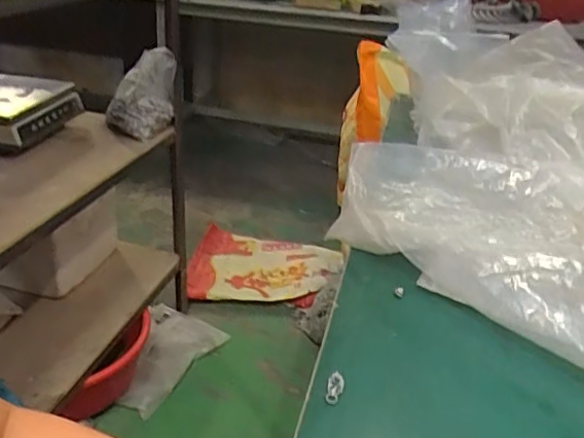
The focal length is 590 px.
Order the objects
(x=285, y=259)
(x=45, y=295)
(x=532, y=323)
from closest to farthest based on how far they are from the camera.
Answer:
1. (x=532, y=323)
2. (x=45, y=295)
3. (x=285, y=259)

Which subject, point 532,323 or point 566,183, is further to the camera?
point 566,183

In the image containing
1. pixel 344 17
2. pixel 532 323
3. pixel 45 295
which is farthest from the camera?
pixel 344 17

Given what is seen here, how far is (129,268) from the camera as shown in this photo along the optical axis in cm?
159.6

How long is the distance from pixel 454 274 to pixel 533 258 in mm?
79

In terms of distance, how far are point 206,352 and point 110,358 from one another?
0.30 m

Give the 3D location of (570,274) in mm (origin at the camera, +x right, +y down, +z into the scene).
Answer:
(274, 54, 594)

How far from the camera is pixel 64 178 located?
3.954 ft

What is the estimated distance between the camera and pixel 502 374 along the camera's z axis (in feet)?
1.79

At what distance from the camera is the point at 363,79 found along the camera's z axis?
1.49 meters

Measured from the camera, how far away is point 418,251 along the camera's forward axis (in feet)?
2.17

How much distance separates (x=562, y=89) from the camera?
864 millimetres

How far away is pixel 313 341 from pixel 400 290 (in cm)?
109.3

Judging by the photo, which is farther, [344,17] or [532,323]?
[344,17]

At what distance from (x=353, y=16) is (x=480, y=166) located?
1761mm

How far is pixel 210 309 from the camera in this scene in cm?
182.2

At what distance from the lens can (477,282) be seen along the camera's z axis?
60.7cm

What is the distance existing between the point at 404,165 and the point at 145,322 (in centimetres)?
93.2

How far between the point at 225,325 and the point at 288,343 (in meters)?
0.20

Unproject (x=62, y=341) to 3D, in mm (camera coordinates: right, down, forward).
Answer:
(-547, 293, 1380)

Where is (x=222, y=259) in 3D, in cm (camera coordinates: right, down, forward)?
(-23.8, 13.9, 200.5)

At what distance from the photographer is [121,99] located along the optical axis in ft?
4.78

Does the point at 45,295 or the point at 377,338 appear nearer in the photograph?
the point at 377,338
